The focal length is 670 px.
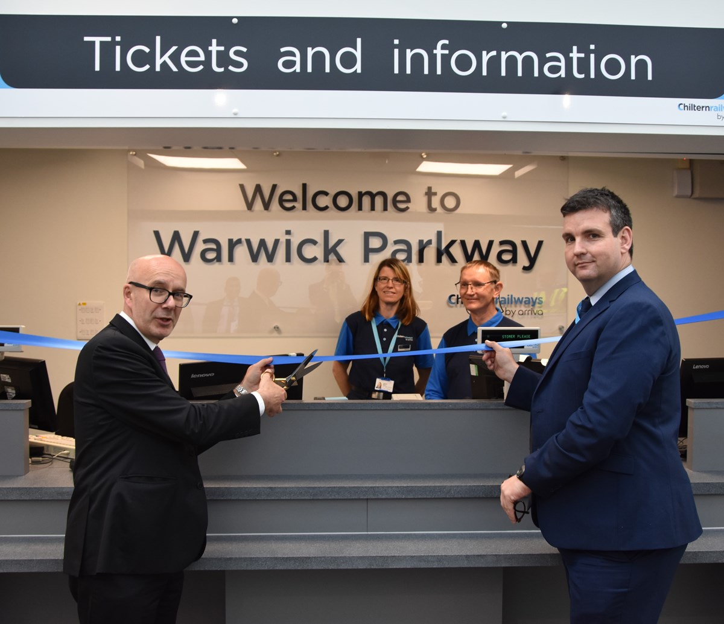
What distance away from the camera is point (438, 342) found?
530cm

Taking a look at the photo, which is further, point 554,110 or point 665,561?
point 554,110

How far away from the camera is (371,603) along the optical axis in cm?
254

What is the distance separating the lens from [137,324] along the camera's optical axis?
7.00 feet

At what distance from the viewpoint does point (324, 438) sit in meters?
2.62

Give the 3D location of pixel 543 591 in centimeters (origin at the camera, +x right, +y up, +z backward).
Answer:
(78, -121, -291)

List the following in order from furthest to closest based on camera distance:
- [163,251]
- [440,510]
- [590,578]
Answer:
[163,251], [440,510], [590,578]

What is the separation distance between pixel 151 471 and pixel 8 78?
165cm

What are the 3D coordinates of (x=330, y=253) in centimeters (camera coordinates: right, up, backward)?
(-24, 46, -524)

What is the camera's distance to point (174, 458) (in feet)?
6.79

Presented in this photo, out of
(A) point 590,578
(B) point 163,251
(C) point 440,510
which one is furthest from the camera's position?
(B) point 163,251

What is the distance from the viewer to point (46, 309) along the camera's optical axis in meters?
5.20

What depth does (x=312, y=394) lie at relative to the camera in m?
5.28

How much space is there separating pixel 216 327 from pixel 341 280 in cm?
104

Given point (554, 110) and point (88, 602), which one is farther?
point (554, 110)

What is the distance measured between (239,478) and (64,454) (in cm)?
93

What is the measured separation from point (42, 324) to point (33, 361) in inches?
93.9

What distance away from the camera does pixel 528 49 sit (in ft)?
8.70

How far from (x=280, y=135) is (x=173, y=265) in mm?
832

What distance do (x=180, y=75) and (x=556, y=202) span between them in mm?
3574

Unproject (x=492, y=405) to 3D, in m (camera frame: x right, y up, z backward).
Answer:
(0.51, -0.37, -2.62)

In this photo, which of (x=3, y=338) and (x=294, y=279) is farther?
(x=294, y=279)

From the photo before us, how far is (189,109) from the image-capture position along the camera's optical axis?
2609 mm
